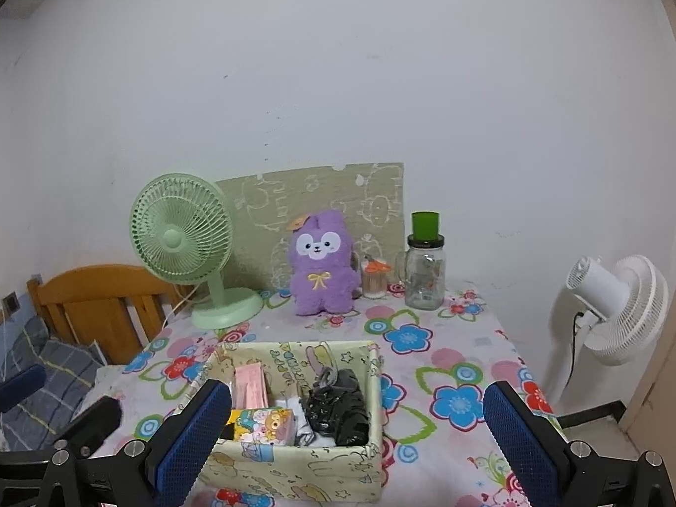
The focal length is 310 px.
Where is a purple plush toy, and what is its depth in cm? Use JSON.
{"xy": [324, 281], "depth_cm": 59.5}
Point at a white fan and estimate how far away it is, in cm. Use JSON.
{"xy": [619, 310], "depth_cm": 52.5}
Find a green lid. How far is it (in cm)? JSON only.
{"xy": [423, 221], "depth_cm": 54.1}
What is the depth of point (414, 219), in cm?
55.5
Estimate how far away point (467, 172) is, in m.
0.620
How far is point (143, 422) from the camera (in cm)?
34.5
